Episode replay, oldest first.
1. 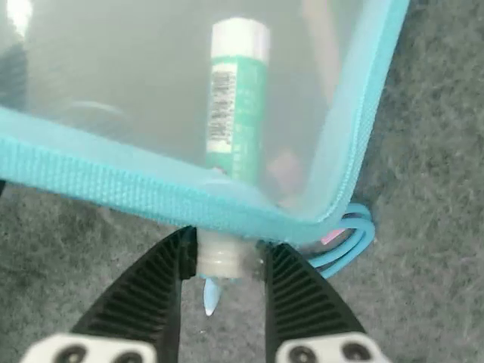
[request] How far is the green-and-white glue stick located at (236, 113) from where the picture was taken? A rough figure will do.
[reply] 12 cm
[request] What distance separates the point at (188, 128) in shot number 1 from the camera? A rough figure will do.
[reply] 19 cm
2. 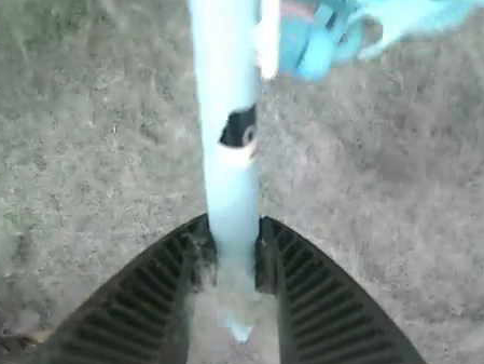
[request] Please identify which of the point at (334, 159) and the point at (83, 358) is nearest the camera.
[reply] the point at (83, 358)
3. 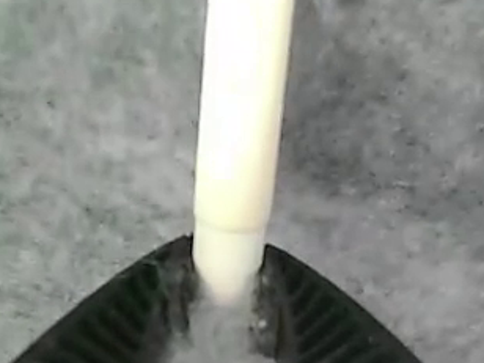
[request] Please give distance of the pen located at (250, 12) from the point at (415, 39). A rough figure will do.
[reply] 4 cm
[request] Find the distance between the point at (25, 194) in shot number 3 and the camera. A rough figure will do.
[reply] 14 cm
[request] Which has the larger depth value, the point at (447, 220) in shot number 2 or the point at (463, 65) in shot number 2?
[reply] the point at (447, 220) in shot number 2
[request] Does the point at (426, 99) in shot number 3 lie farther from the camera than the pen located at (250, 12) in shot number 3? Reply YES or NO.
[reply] YES
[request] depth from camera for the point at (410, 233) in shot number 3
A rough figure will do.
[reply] 14 cm
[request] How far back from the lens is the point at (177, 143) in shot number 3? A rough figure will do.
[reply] 14 cm
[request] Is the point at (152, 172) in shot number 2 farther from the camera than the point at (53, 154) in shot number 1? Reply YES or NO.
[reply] YES
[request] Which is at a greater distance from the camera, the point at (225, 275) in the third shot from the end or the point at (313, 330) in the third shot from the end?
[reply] the point at (225, 275) in the third shot from the end
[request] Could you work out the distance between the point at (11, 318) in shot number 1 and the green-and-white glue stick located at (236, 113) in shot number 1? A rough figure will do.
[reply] 22 cm
